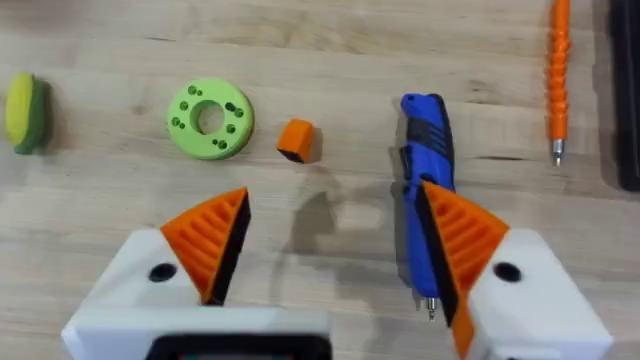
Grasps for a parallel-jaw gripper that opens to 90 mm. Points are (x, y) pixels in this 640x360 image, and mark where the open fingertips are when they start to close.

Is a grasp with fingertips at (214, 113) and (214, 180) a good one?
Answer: Yes

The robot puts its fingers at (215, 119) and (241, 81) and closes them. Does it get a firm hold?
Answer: Yes

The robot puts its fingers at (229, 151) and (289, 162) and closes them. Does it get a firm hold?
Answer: No

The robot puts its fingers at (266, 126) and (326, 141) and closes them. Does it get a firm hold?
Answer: Yes

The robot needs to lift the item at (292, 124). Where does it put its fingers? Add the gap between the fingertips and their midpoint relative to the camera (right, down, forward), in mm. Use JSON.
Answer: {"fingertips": [[274, 131], [317, 143]], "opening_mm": 42, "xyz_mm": [-27, -35, 346]}

